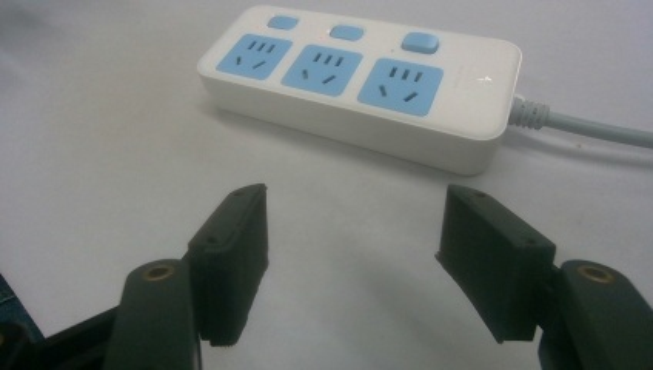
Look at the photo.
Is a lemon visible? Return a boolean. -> false
Next: point (336, 198) or point (475, 241), which is closer to the camera? -> point (475, 241)
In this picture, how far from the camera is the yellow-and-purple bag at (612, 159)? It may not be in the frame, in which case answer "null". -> null
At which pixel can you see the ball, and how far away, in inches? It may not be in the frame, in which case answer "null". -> null
